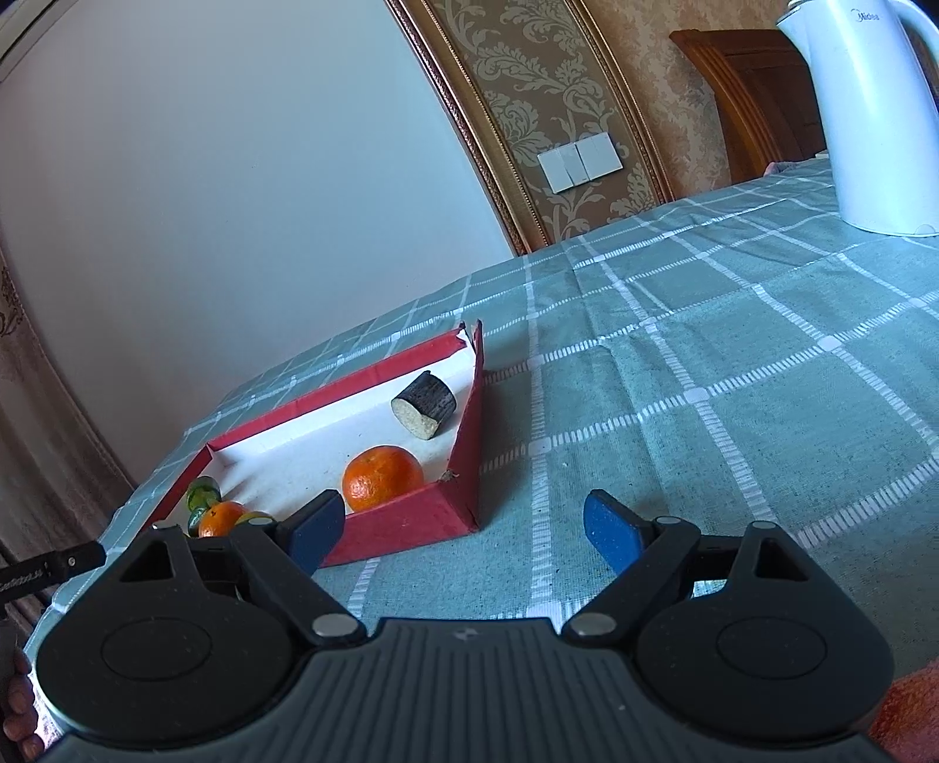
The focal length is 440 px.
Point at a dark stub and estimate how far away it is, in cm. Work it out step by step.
Location: (424, 409)
Opposite edges: (404, 427), (446, 385)
Size in the image = √((446 - 404)² + (427 - 385)²) = 59 px
Actual size ≈ 4.1 cm
Distance from the camera = focal length · actual size / size in the image = 440 · 4.1 / 59 = 30.6 cm
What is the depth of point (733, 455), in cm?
16.4
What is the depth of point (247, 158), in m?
0.78
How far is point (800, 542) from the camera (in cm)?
11.4
